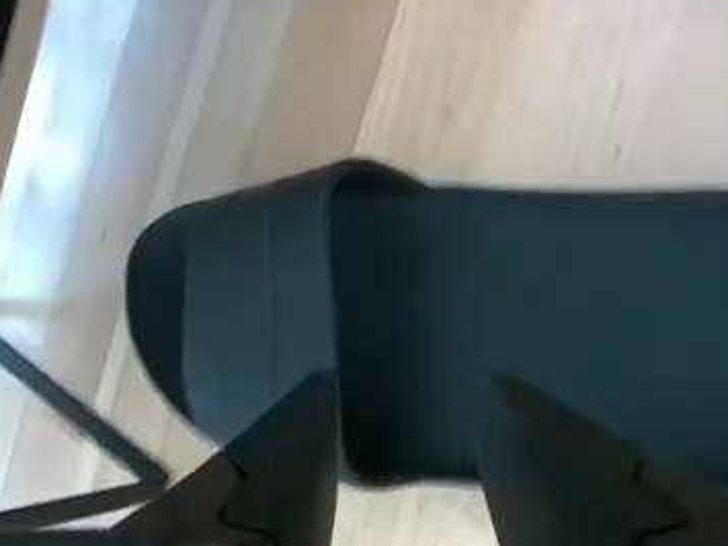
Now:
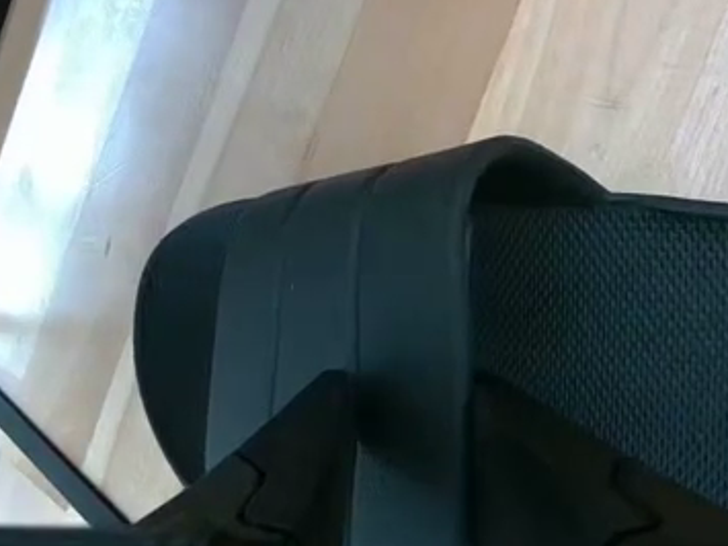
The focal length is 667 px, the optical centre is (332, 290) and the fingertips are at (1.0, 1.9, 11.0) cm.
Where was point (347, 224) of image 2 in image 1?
[261, 223]
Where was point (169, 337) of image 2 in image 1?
[152, 318]
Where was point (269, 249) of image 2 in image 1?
[215, 246]
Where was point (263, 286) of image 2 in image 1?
[214, 274]
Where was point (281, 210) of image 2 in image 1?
[222, 214]
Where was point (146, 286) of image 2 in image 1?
[131, 277]
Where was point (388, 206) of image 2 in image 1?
[283, 209]
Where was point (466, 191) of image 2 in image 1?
[325, 200]
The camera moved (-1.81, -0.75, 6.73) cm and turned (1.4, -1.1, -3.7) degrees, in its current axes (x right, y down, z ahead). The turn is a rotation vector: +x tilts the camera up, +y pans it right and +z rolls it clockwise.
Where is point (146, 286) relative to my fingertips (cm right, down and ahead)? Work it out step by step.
Match in image 1: (131, 277)
Lens distortion: small
With the camera's turn undone = (131, 277) rotated by (-1.4, 1.1, 3.7) degrees = (146, 281)
Shift in y = 281 − 286 = -5 px, too small to triangulate
Depth ≈ 16.8 cm
Right of the camera = (x − centre x) × depth / focal length = (146 − 332) × 16.8 / 667 = -4.7 cm
Down from the camera = (y − centre y) × depth / focal length = (286 − 290) × 16.8 / 667 = -0.1 cm
From the fingertips = (right, down, depth) − fingertips = (-4.7, -0.1, 16.8) − (1.0, 1.9, 11.0) = (-5.7, -2.0, 5.8) cm
Between the fingers? no
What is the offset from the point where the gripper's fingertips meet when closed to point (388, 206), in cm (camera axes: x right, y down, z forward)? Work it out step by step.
Match in image 1: (283, 209)
Lens distortion: small
With the camera's turn undone = (283, 209) rotated by (-1.4, 1.1, 3.7) degrees = (301, 223)
Shift in x = 301 − 388 = -87 px
Pixels from centre = 301 − 332 = -31 px
Depth = (focal length × move right − pixels from centre × move ahead) / shift = (667 × (-1.81) − (-31) × 6.73) / (-87) = (-1207.27 − (-208.63)) / (-87) = -998.64 / (-87) = 11.5 cm
Right of the camera = (x − centre x) × depth / focal length = (388 − 332) × 11.5 / 667 = 1.0 cm
Down from the camera = (y − centre y) × depth / focal length = (206 − 290) × 11.5 / 667 = -1.4 cm
From the fingertips = (right, down, depth) − fingertips = (1.0, -1.4, 11.5) − (1.0, 1.9, 11.0) = (0.0, -3.3, 0.5) cm
Between the fingers? no
